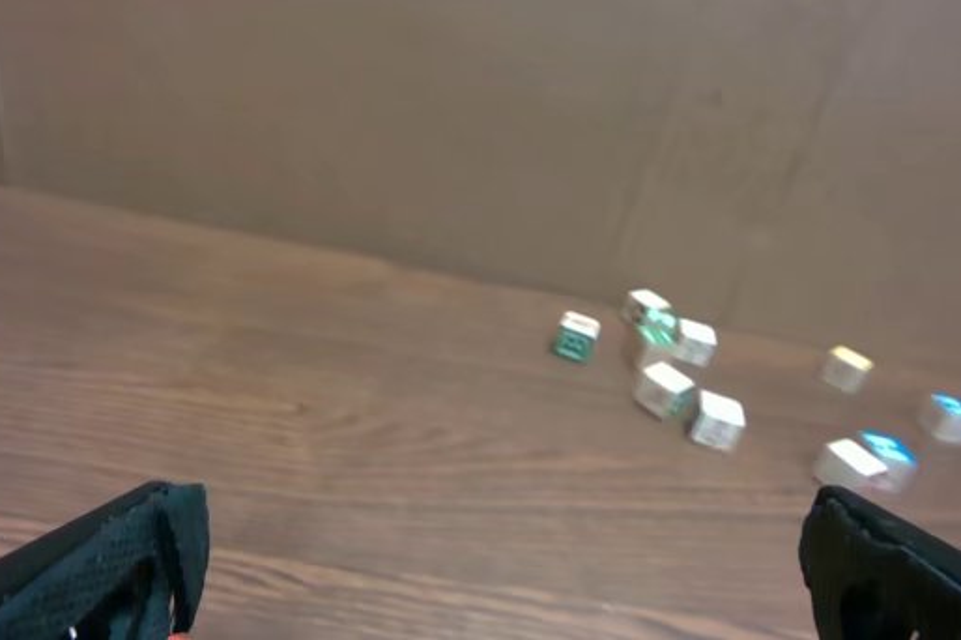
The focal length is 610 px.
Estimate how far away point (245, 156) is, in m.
0.602
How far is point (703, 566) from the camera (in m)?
0.360
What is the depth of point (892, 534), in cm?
7.5
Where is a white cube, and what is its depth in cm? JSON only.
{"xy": [950, 418], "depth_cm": 54.0}
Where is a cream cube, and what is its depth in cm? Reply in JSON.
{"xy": [717, 425], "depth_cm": 45.4}
